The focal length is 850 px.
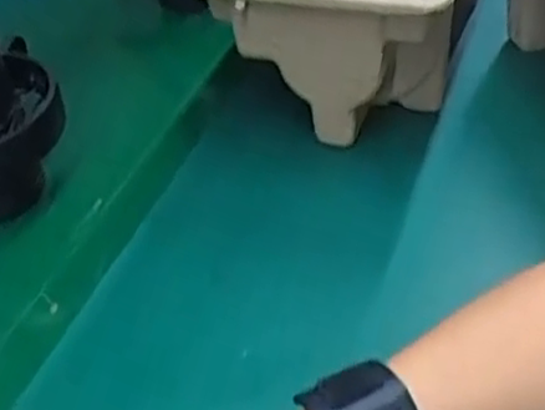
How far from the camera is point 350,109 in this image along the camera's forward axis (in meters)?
0.470

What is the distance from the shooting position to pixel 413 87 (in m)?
0.502

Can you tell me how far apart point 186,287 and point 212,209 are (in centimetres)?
4.7

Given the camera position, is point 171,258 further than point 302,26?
Yes

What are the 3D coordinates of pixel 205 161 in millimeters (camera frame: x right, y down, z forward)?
(-38, -25, 484)

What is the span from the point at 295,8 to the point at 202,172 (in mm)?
113

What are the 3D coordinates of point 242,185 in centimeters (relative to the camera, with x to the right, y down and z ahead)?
(-1.7, -1.2, 48.5)

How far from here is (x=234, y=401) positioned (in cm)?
50.0

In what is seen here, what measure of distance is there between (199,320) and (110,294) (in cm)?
5.3

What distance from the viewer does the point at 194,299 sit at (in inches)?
19.48

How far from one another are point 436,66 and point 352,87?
6.0 centimetres

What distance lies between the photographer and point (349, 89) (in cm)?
45.8

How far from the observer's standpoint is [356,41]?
1.406 feet

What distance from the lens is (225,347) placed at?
1.635 feet

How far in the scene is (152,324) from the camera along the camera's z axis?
19.55 inches

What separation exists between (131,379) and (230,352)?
5.9 cm

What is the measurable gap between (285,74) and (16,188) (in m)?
0.163

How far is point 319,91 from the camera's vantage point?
1.521 feet

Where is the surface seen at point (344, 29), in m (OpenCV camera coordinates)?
(0.036, -0.088, 0.422)
